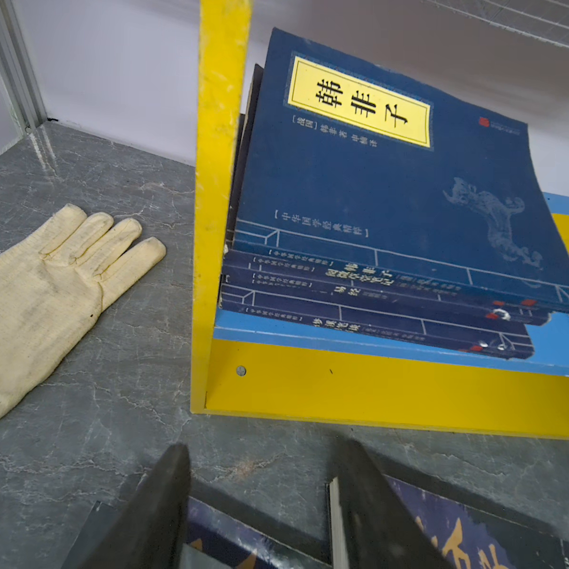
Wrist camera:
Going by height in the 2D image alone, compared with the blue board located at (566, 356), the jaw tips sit lower.
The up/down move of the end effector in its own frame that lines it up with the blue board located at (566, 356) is 5 centimetres down.
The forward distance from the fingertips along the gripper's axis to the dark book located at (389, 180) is 12 centimetres.
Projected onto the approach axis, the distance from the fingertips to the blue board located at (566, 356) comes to 11 centimetres.
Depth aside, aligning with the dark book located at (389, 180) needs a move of 8 centimetres to the right and 5 centimetres up.
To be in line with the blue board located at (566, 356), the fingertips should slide 21 centimetres to the right.
